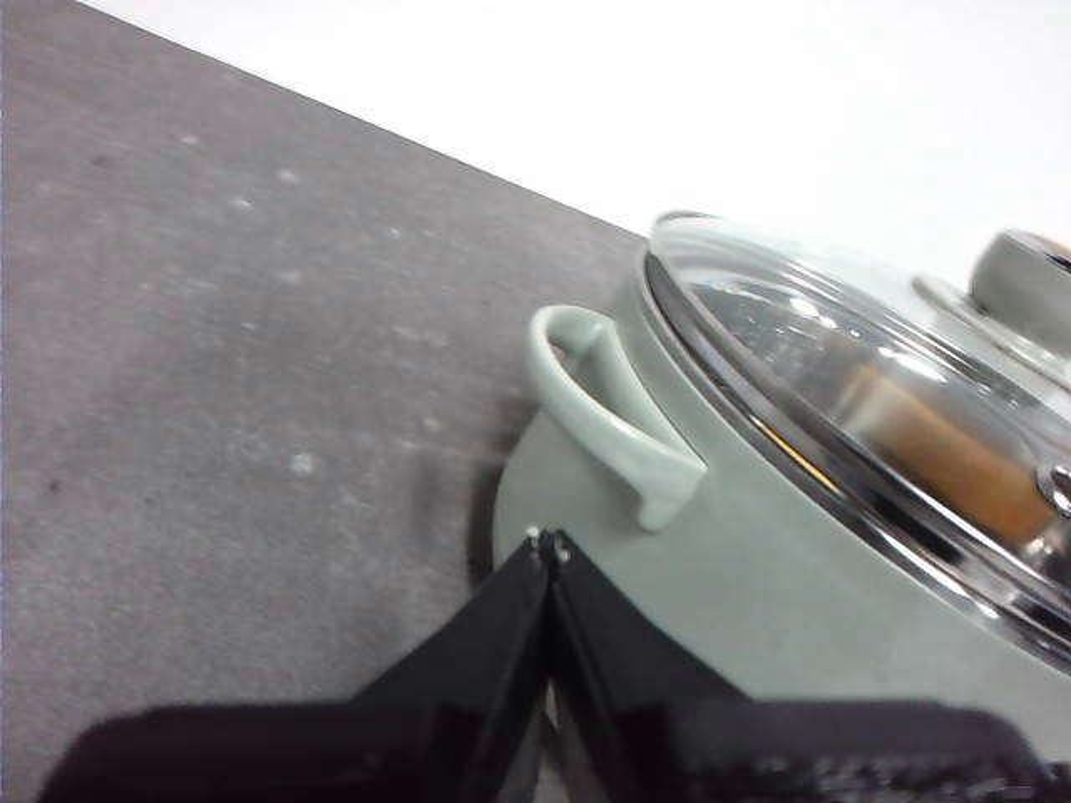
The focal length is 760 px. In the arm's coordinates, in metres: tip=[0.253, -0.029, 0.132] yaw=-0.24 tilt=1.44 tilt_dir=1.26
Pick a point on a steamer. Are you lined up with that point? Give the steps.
Steamer: at (753, 571)
Where the gripper would land if lowered straight down: below the image
Gap right in the image ≈ 0.061 m
Gap up in the image ≈ 0.038 m
Image right, in the arm's axes = (cos(yaw), sin(yaw)) = (cos(-0.24), sin(-0.24)) = (0.971, -0.238)
Image up, in the arm's axes = (-sin(yaw), cos(yaw)) = (0.238, 0.971)
Move = gap right × image right + gap up × image up = 0.061 × (0.971, -0.238) + 0.038 × (0.238, 0.971) = (0.068, 0.022) m
Goal = tip + move = (0.253, -0.029) + (0.068, 0.022) = (0.321, -0.007) m
Distance to move = √(0.068² + 0.022²) = 0.071 m
Lined up (within 0.02 m)? 0.071 ≥ 0.02, so no
